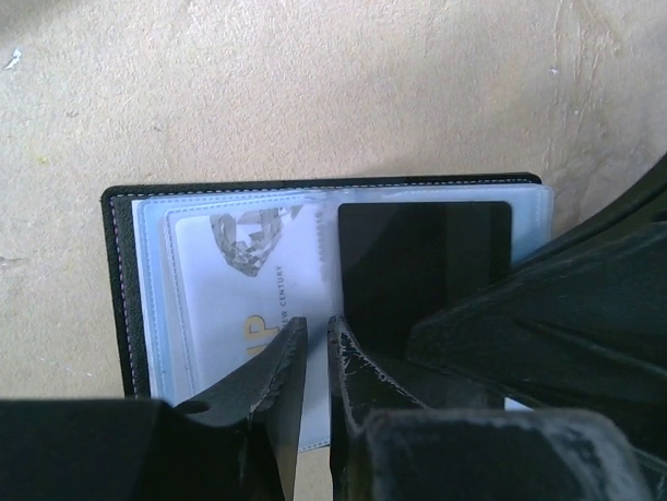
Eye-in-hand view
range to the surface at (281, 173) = 5.9 inches
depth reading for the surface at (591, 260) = 4.1 inches
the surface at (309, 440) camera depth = 6.5 inches
